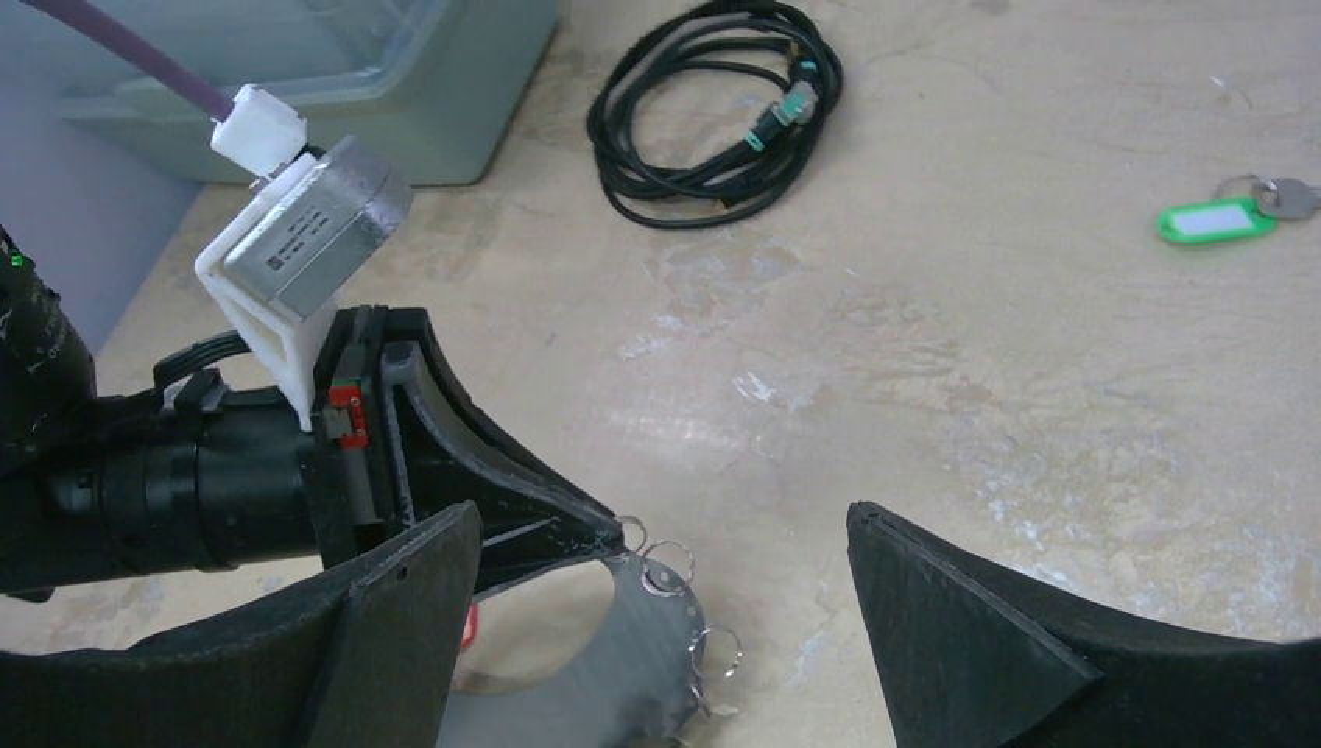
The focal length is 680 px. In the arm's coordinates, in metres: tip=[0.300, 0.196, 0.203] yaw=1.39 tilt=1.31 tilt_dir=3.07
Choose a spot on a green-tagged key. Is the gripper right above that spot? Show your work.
Green-tagged key: pixel (1222, 218)
Spot straight below the gripper: (819, 620)
Gap right in the image ~ 0.204 m
Gap up in the image ~ 0.164 m
Image right, in the arm's axes = (cos(yaw), sin(yaw)) = (cos(1.39), sin(1.39)) = (0.180, 0.984)
Image up, in the arm's axes = (-sin(yaw), cos(yaw)) = (-0.984, 0.180)
Move = gap right * image right + gap up * image up = 0.204 * (0.180, 0.984) + 0.164 * (-0.984, 0.180) = (-0.125, 0.230) m
New position = tip + move = (0.300, 0.196) + (-0.125, 0.230) = (0.175, 0.426) m
Length of the move = sqrt((-0.125)**2 + 0.230**2) = 0.262 m
Lined up (within 0.02 m)? 0.262 >= 0.02, so no
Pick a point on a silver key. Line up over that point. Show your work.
Silver key: pixel (1285, 198)
Spot straight below the gripper: (819, 620)
Gap right in the image ~ 0.232 m
Gap up in the image ~ 0.172 m
Image right, in the arm's axes = (cos(yaw), sin(yaw)) = (cos(1.39), sin(1.39)) = (0.180, 0.984)
Image up, in the arm's axes = (-sin(yaw), cos(yaw)) = (-0.984, 0.180)
Move = gap right * image right + gap up * image up = 0.232 * (0.180, 0.984) + 0.172 * (-0.984, 0.180) = (-0.127, 0.259) m
New position = tip + move = (0.300, 0.196) + (-0.127, 0.259) = (0.173, 0.455) m
Length of the move = sqrt((-0.127)**2 + 0.259**2) = 0.288 m
Lined up before moving (within 0.02 m)? 0.288 >= 0.02, so no
